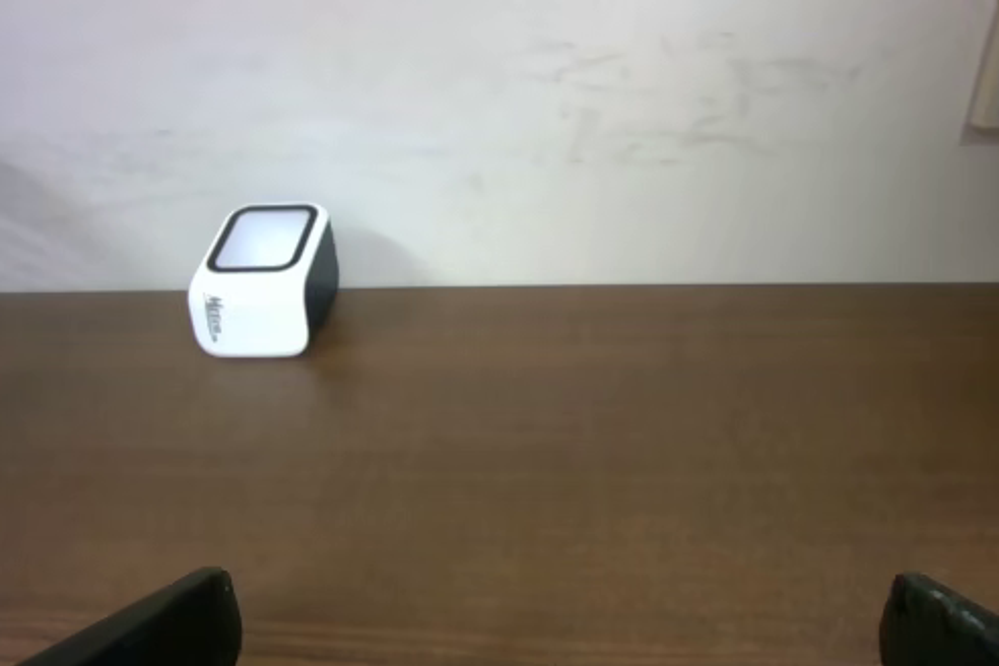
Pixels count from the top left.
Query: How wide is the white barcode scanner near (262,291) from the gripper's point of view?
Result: around 4.5 inches
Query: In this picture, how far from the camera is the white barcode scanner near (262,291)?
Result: around 19.3 inches
